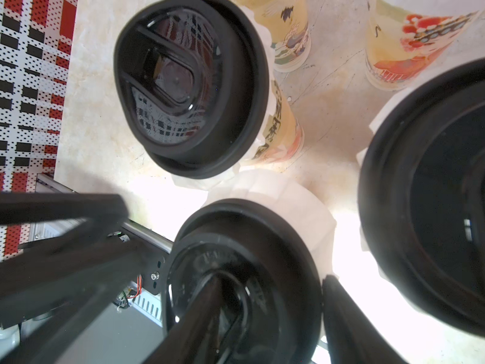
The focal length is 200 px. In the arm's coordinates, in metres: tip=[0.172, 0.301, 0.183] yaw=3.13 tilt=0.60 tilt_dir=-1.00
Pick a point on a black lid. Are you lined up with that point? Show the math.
Black lid: at (192, 75)
Where the gripper would land if lowered vertically: (271, 295)
Error right in the picture ≈ -0.037 m
Error up in the picture ≈ 0.098 m
Picture right, in the arm's axes = (cos(yaw), sin(yaw)) = (cos(3.13), sin(3.13)) = (-1.000, 0.012)
Picture up, in the arm's axes = (-sin(yaw), cos(yaw)) = (-0.012, -1.000)
Move = error right * picture right + error up * picture up = -0.037 * (-1.000, 0.012) + 0.098 * (-0.012, -1.000) = (0.036, -0.098) m
Goal = tip + move = (0.172, 0.301) + (0.036, -0.098) = (0.208, 0.203) m
Length of the move = sqrt(0.036^2 + (-0.098)^2) = 0.104 m
Lined up (within 0.02 m)? 0.104 >= 0.02, so no
